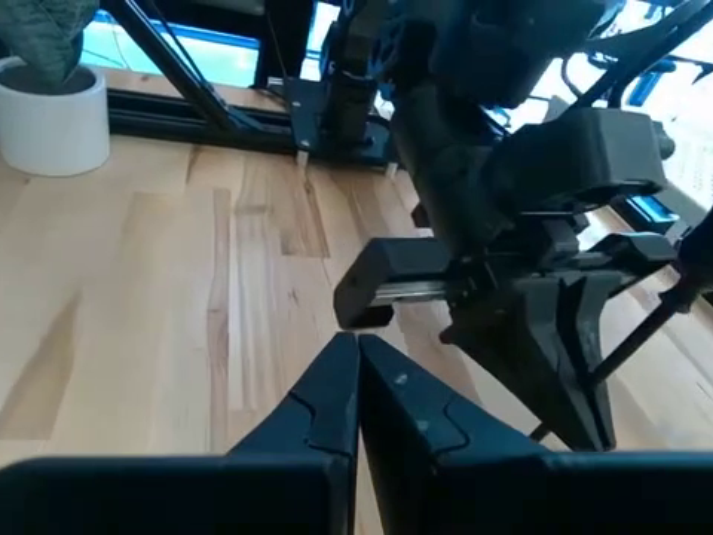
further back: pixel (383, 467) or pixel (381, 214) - Pixel (381, 214).
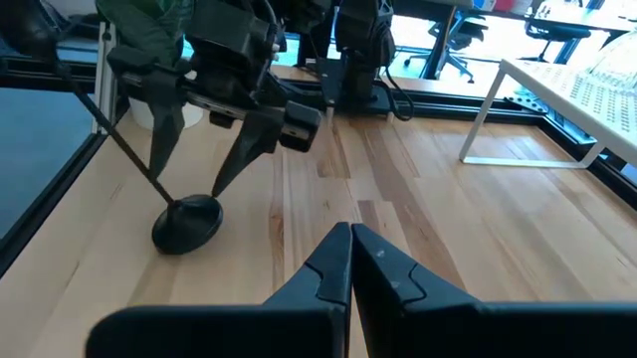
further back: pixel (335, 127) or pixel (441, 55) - Pixel (441, 55).
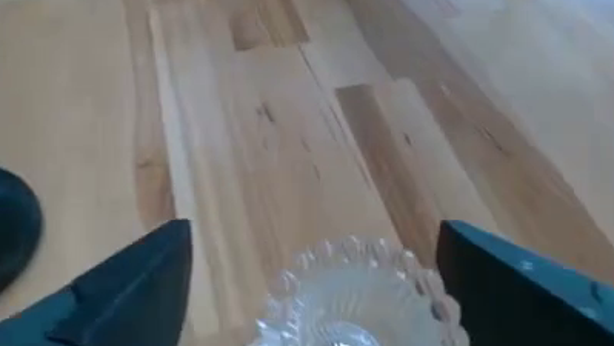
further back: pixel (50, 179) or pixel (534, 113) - Pixel (534, 113).
